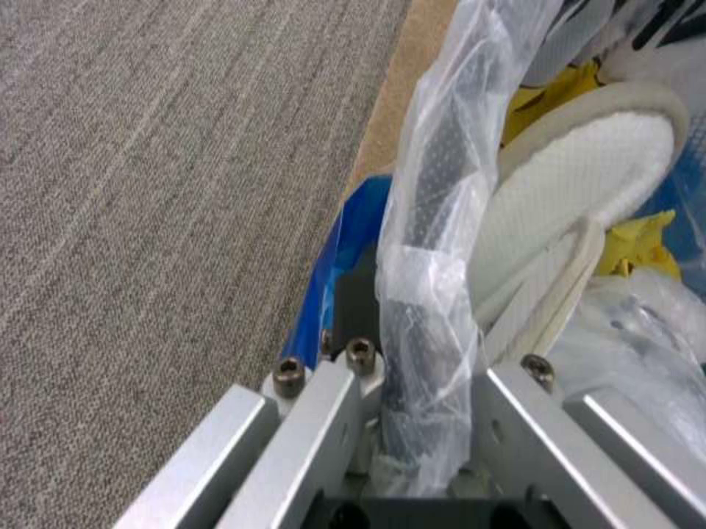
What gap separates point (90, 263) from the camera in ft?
1.312

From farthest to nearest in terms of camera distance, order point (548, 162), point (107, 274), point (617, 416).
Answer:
point (107, 274) → point (548, 162) → point (617, 416)

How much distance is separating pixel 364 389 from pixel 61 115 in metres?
0.525

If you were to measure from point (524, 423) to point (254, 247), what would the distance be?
1.348 feet

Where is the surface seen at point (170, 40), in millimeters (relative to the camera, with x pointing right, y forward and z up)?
(-260, 511, 244)

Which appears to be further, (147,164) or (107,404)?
(147,164)

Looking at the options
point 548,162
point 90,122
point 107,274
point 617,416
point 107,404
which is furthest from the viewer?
point 90,122

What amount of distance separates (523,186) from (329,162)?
383mm

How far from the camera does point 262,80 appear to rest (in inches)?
20.86

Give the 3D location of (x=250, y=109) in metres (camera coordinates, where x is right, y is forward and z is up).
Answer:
(-0.146, 0.513, 0.170)

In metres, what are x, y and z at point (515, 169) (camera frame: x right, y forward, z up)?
(0.071, 0.156, 0.032)

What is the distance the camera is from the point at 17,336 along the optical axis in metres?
0.362

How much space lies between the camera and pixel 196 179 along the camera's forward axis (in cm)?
46.2

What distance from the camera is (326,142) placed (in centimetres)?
52.4

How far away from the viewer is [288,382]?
0.312ft

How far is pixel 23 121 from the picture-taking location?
0.426 meters

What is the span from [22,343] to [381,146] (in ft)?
1.499

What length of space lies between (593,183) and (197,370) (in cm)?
38.0

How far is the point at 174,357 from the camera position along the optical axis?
0.392 meters

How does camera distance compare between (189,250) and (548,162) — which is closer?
(548,162)

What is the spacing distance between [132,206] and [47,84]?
0.166 meters

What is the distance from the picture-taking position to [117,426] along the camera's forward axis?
0.360 m
